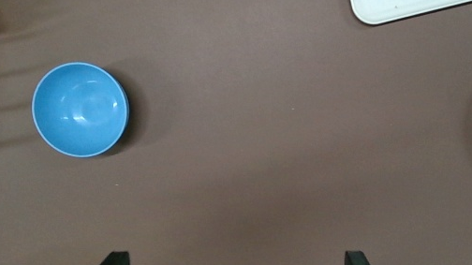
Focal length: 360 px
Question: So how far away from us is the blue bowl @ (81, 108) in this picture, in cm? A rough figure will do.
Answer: 55 cm

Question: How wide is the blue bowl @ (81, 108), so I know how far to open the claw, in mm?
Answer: 133 mm

